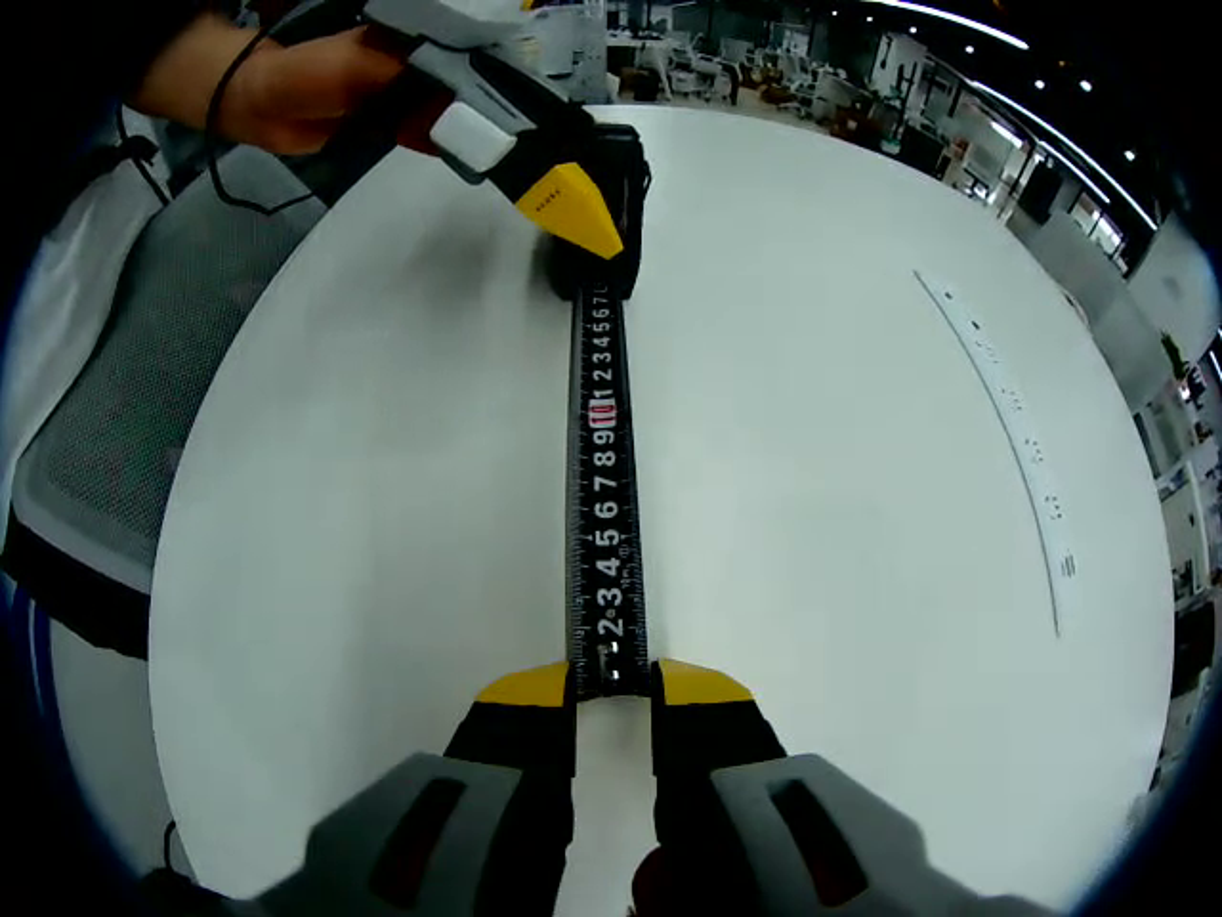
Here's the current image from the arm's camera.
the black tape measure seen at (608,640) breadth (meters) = 0.023
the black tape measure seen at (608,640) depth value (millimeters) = 116
